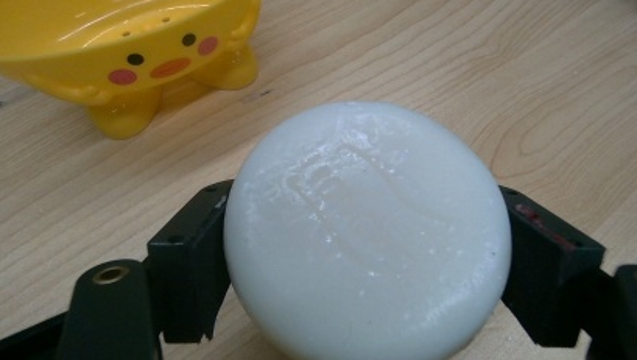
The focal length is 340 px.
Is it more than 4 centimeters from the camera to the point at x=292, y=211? yes
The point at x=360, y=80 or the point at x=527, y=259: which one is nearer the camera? the point at x=527, y=259
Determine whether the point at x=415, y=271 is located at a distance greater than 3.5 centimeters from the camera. yes
